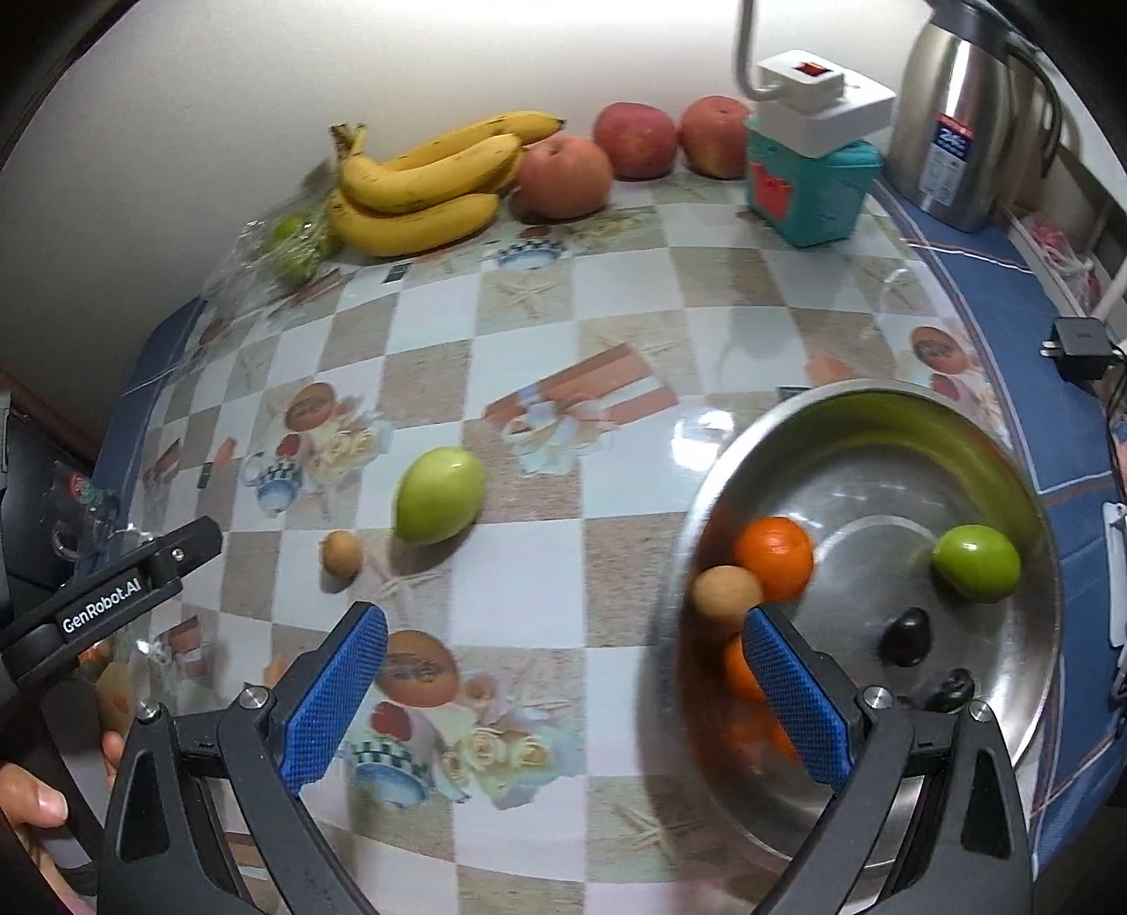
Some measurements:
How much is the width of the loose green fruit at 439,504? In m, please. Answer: around 0.043 m
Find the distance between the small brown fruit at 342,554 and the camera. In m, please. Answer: around 0.208 m
